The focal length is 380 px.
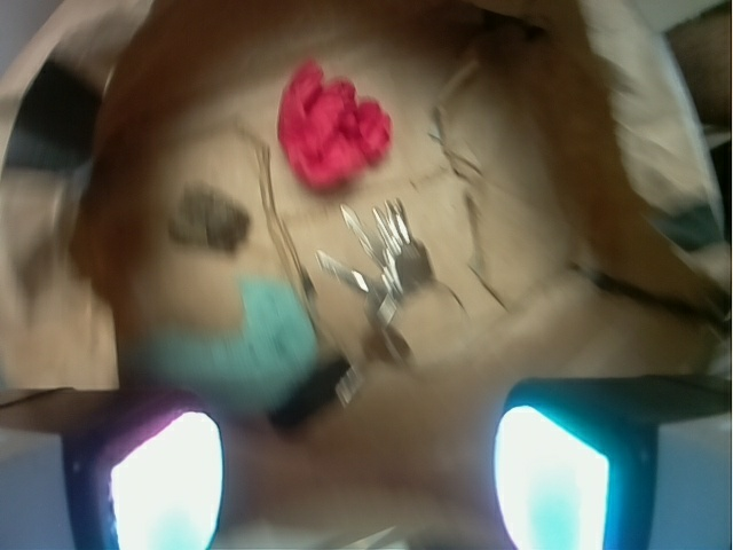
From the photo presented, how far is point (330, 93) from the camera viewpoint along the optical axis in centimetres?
21.0
